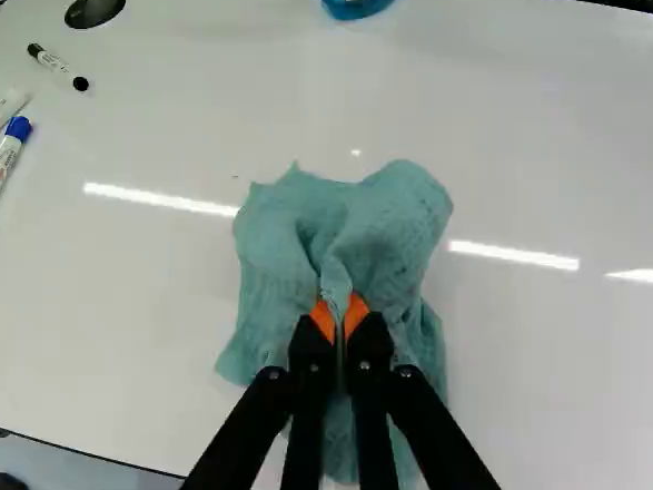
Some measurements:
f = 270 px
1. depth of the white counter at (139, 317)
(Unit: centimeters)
23
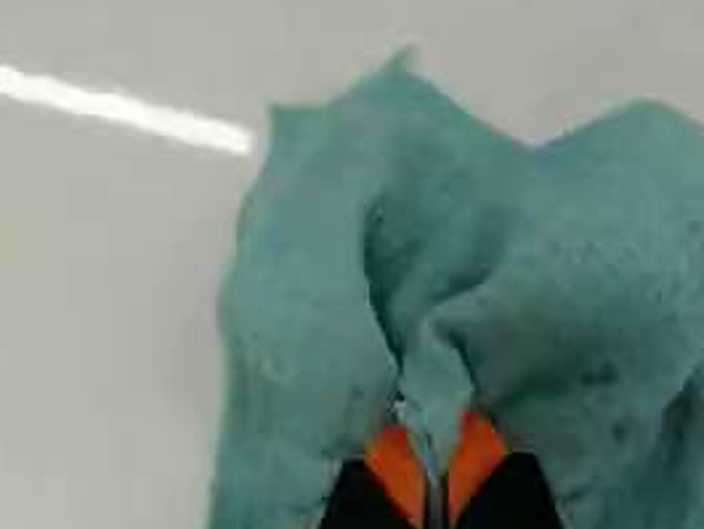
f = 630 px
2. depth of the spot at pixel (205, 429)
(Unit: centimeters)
22
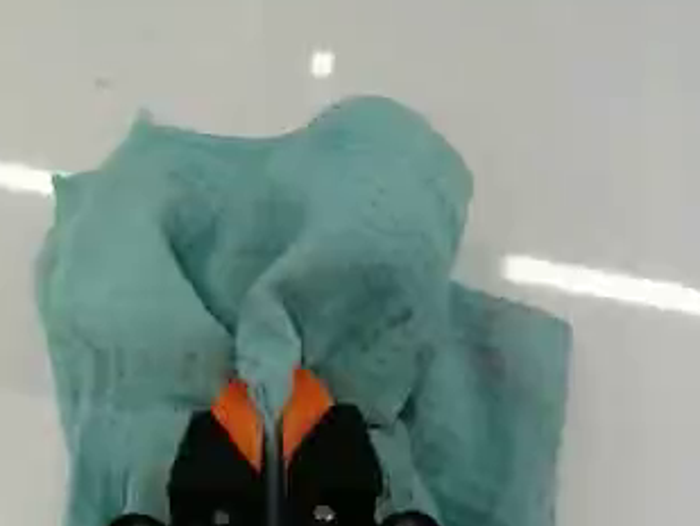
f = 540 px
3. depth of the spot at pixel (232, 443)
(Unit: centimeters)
12
